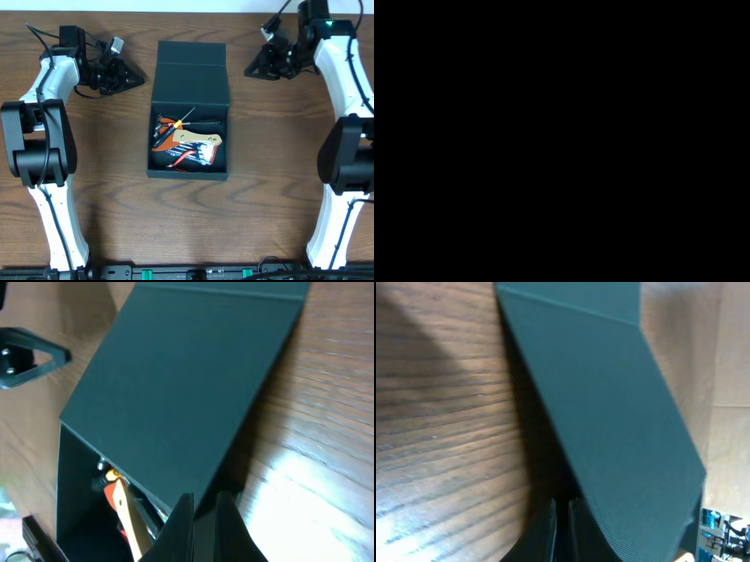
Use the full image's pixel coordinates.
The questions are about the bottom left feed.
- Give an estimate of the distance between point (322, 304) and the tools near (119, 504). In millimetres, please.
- 279 millimetres
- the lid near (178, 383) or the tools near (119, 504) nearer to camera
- the lid
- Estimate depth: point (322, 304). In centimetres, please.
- 17.7 centimetres
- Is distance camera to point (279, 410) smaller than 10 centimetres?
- no
